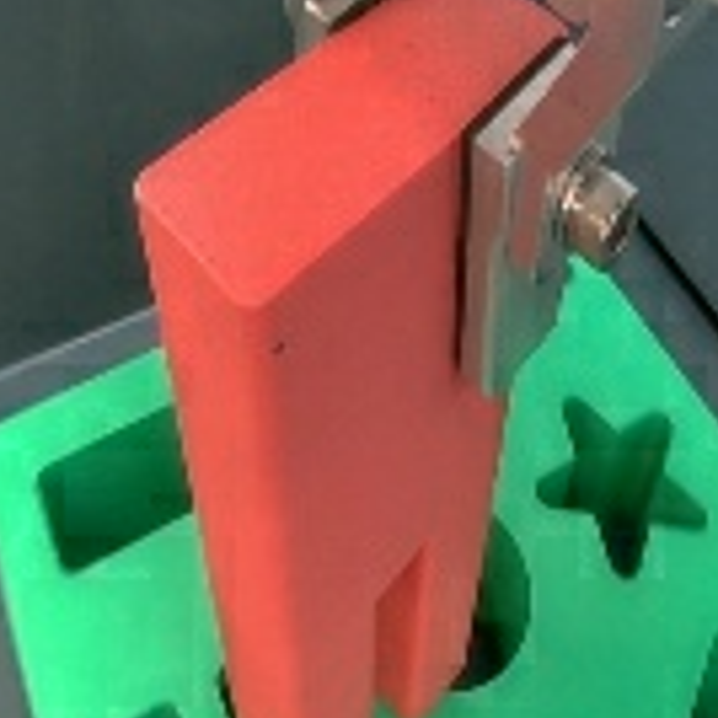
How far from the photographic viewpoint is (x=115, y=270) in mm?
364

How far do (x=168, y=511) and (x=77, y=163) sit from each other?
0.370 ft

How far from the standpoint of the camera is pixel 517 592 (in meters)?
0.26

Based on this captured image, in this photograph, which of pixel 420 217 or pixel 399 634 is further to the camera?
pixel 399 634

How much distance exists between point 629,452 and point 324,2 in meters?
0.20

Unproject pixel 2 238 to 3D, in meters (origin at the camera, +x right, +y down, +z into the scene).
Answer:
(-0.140, -0.035, 0.337)

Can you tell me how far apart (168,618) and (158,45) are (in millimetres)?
178

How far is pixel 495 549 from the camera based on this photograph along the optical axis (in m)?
0.27

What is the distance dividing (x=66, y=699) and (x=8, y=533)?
0.05m

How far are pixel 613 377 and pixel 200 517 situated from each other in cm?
19.2

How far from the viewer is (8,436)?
0.28m

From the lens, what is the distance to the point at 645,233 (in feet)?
1.34

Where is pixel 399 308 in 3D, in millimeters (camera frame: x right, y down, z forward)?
(6, -5, 123)

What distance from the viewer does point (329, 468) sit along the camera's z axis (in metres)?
0.13

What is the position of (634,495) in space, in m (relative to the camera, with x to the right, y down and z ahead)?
(0.102, 0.038, 0.302)

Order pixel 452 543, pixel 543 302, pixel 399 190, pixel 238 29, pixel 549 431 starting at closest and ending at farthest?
pixel 399 190
pixel 543 302
pixel 452 543
pixel 549 431
pixel 238 29

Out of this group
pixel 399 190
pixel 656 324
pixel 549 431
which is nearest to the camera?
pixel 399 190

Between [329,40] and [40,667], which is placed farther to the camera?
[40,667]

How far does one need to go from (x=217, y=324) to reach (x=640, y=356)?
0.741ft

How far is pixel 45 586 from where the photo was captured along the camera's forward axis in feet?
0.81

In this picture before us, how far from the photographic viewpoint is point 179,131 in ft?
1.16

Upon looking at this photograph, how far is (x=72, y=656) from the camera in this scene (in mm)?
237
